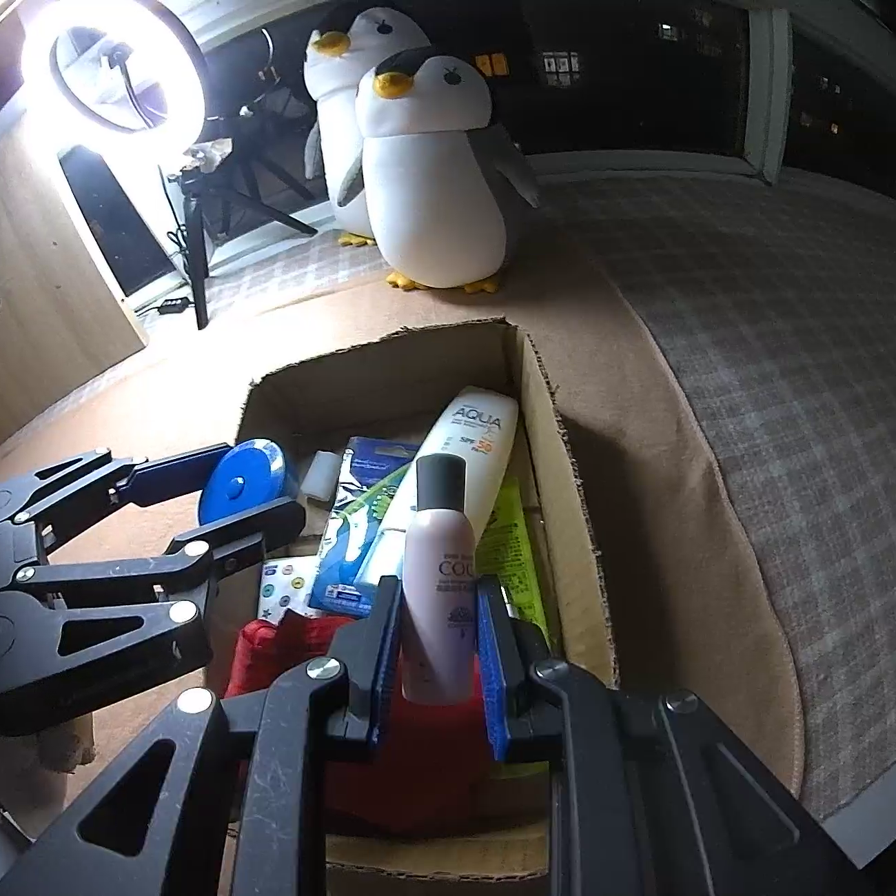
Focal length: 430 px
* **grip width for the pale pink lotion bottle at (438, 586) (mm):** 20
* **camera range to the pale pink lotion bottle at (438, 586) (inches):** 4.2
